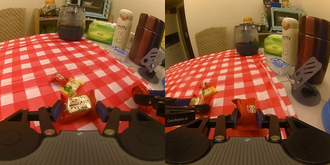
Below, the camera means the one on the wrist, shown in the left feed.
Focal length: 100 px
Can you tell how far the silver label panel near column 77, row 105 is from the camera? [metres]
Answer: Depth: 0.140 metres.
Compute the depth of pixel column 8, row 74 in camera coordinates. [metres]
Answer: 0.206 metres.
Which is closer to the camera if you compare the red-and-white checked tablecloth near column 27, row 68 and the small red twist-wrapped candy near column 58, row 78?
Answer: I'd say the small red twist-wrapped candy.
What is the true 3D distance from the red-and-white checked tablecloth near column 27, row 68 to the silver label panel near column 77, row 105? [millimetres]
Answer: I get 182 millimetres.
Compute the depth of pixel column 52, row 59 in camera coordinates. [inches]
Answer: It's 11.2 inches away.
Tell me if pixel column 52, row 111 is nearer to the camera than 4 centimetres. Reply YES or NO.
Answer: NO
